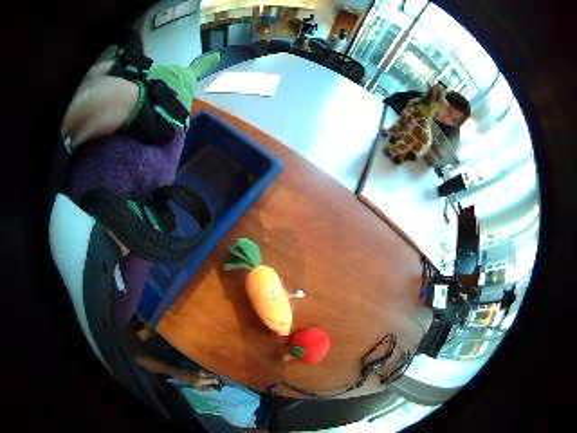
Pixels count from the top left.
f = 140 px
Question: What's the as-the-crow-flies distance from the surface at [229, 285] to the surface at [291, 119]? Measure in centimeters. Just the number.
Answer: 48.6

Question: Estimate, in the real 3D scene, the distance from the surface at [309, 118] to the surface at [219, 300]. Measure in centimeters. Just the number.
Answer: 57.2

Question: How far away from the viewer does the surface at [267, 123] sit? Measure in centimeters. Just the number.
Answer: 37.3

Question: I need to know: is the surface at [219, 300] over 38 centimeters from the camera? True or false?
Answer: false

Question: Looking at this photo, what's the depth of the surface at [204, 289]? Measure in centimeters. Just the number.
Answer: 21.9

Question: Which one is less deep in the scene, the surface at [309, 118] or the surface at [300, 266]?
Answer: surface at [300, 266]

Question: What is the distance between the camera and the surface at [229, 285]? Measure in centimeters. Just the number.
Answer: 23.4

